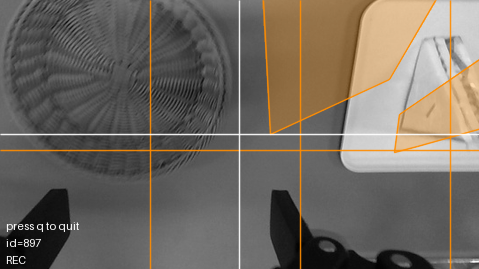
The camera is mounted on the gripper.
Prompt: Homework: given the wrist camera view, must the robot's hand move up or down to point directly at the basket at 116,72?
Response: Camera frame says up.

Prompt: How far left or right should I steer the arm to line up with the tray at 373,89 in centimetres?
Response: 26.9 centimetres right, roughly.

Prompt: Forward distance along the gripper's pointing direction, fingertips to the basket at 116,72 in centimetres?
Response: 32.6 centimetres.

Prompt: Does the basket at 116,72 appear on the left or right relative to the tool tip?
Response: Left, that's it.

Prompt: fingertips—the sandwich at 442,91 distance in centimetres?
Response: It measures 42.9 centimetres.

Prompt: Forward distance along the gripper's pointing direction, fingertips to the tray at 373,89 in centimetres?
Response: 33.6 centimetres in the pointing direction.

